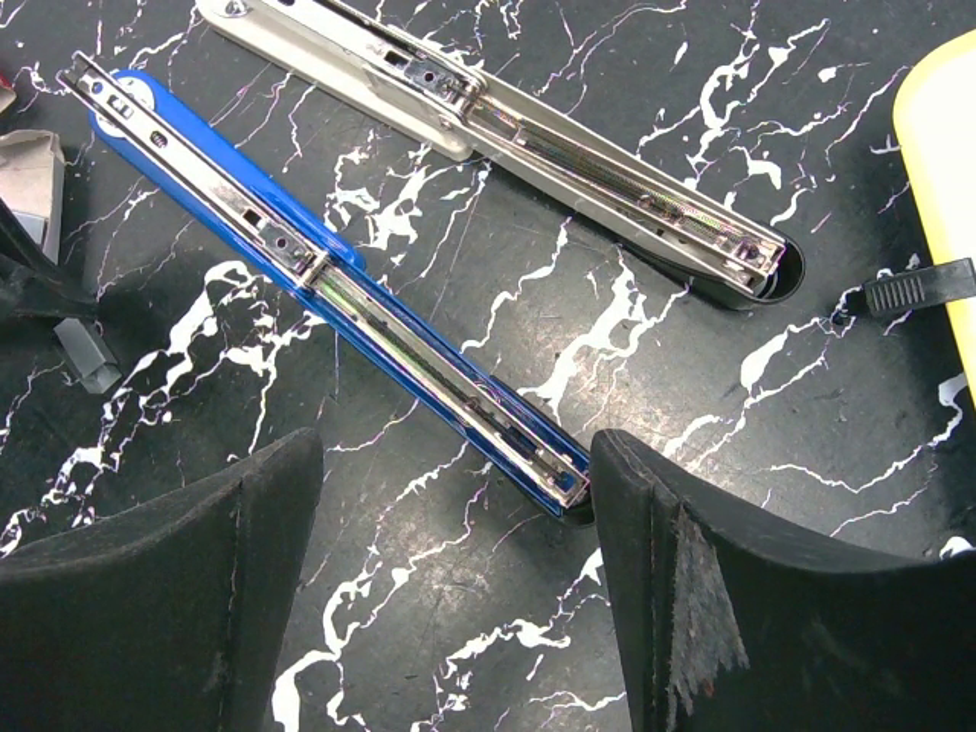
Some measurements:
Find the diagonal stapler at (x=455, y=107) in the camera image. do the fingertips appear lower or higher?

lower

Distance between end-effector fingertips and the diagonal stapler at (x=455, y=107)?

around 0.15 meters

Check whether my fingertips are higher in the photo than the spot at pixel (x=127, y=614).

yes

